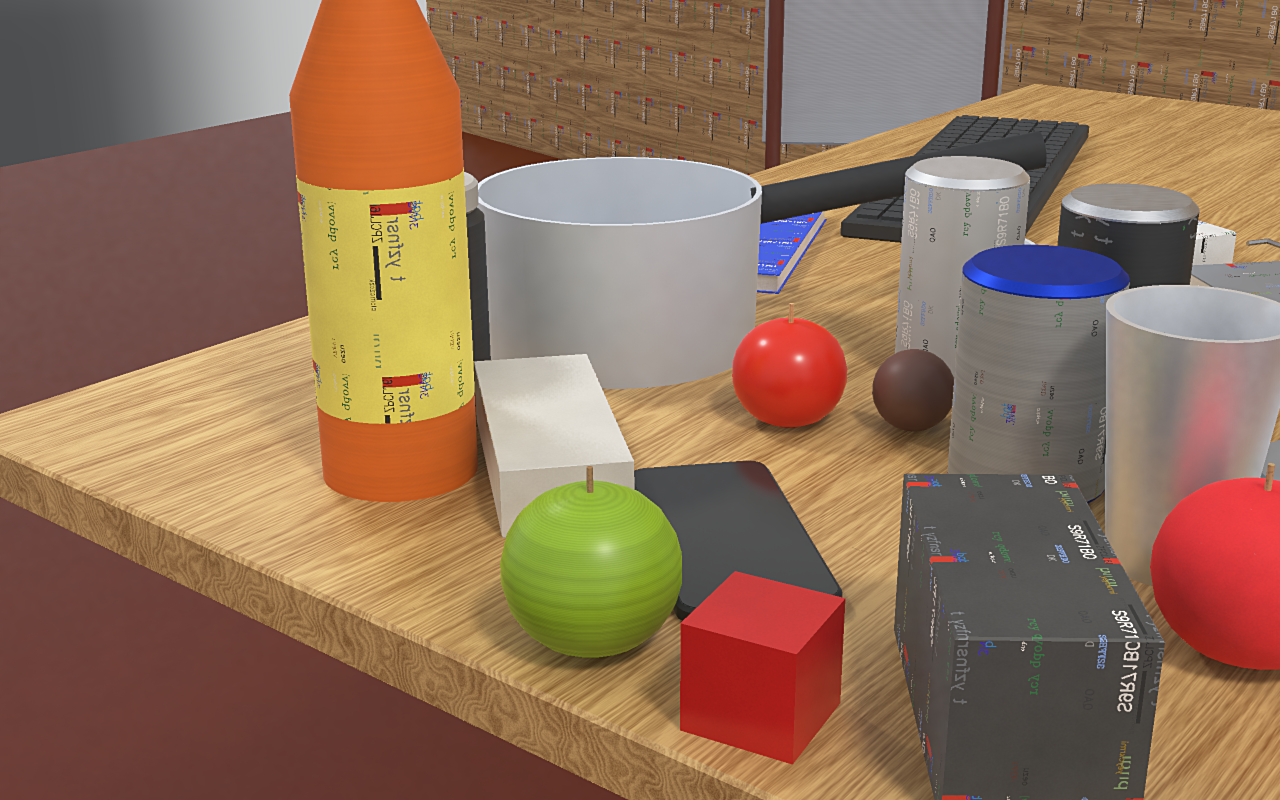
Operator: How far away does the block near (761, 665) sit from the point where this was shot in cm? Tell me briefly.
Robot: 51.6 centimetres, roughly.
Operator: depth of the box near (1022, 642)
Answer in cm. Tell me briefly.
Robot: Maybe 46.6 centimetres.
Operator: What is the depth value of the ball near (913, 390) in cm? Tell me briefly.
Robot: I'd estimate 77.3 centimetres.
